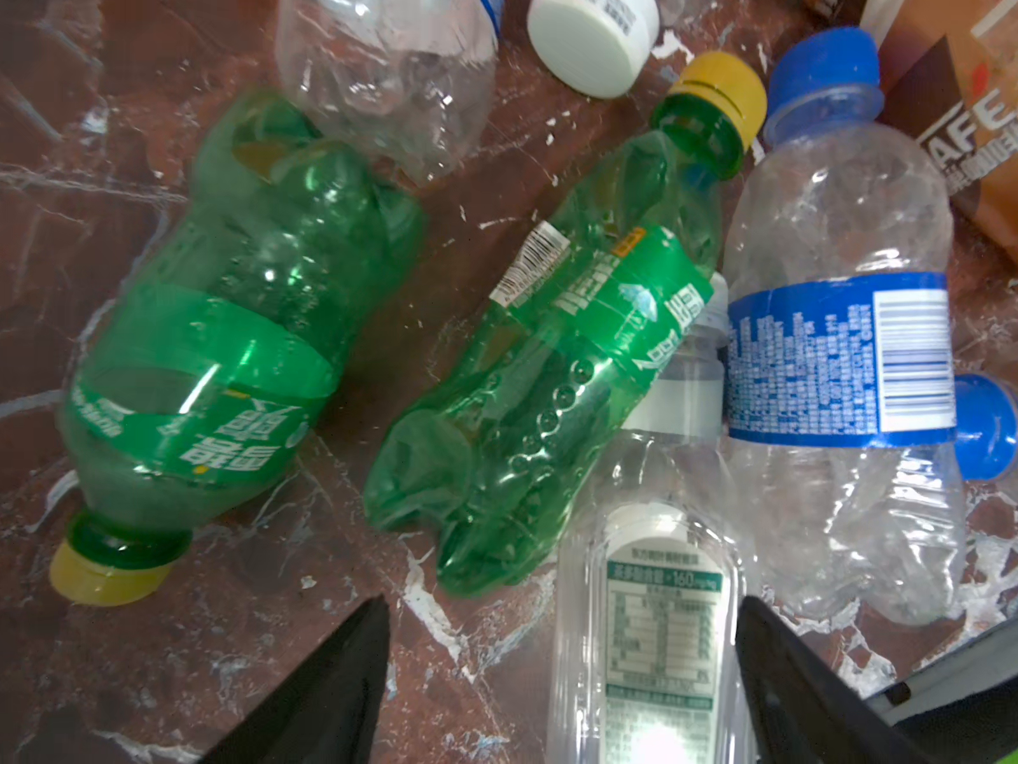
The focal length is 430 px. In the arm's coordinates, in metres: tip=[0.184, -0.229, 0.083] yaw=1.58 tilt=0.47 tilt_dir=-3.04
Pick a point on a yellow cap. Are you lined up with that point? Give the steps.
Yellow cap: pixel (718, 77)
Going straight down, the gripper lands at: (565, 518)
Offset right in the image ~ 0.045 m
Offset up in the image ~ 0.133 m
Image right, in the arm's axes = (cos(yaw), sin(yaw)) = (cos(1.58), sin(1.58)) = (-0.009, 1.000)
Image up, in the arm's axes = (-sin(yaw), cos(yaw)) = (-1.000, -0.009)
Move = offset right * image right + offset up * image up = 0.045 * (-0.009, 1.000) + 0.133 * (-1.000, -0.009) = (-0.133, 0.044) m
Target = tip + move = (0.184, -0.229) + (-0.133, 0.044) = (0.051, -0.185) m
Length of the move = sqrt((-0.133)**2 + 0.044**2) = 0.140 m
Lined up (within 0.02 m)? 0.140 >= 0.02, so no
